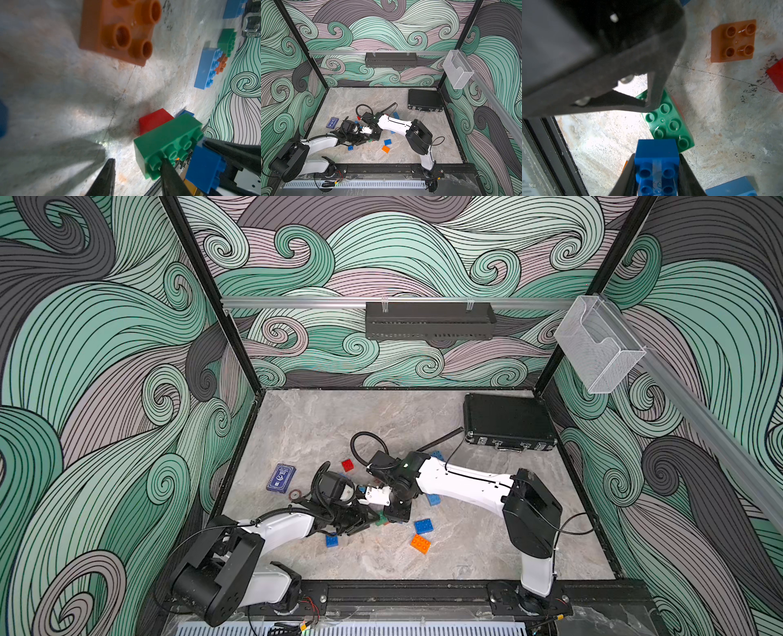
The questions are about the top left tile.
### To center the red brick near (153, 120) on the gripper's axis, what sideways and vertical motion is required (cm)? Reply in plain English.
The lateral and vertical move bringing the gripper in line with the red brick near (153, 120) is 1.8 cm to the right and 1.5 cm up.

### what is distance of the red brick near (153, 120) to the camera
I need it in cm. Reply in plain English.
The red brick near (153, 120) sits 12.0 cm from the camera.

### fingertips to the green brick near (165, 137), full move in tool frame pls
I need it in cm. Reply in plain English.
From the current fingertip position, the green brick near (165, 137) is reached by moving 2.5 cm to the right, 1.7 cm up and 1.0 cm forward.

